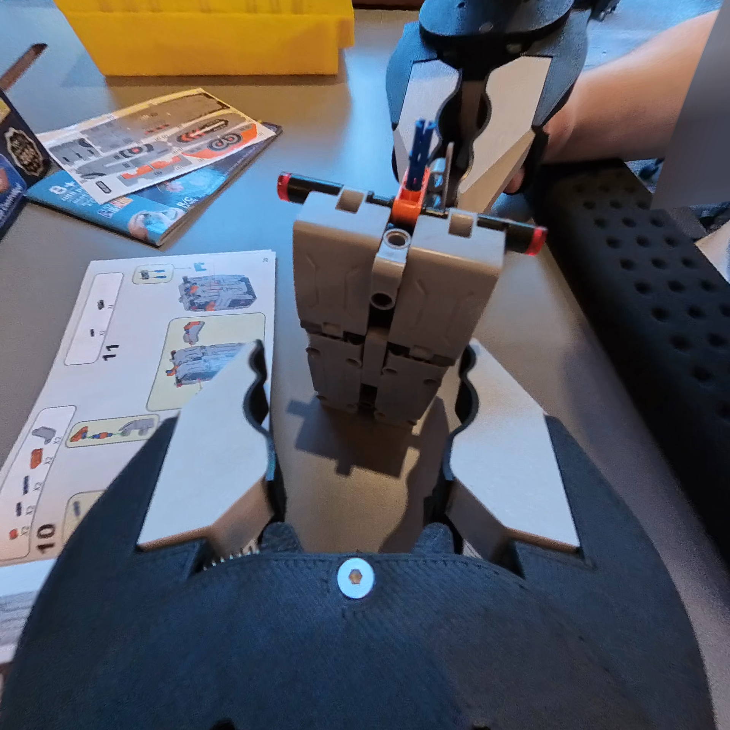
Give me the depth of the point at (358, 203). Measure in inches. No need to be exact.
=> 3 in.
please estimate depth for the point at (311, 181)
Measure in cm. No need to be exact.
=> 9 cm.
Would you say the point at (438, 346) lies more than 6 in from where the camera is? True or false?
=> False.
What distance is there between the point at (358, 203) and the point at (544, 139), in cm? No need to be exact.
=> 14 cm.
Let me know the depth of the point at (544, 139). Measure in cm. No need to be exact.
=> 16 cm.
